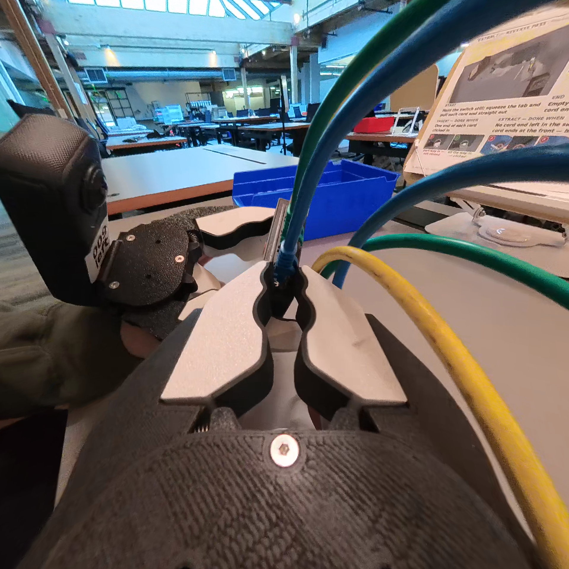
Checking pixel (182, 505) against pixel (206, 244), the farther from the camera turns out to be pixel (206, 244).
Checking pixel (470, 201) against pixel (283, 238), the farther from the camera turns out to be pixel (470, 201).
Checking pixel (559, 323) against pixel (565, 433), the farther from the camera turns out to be pixel (559, 323).
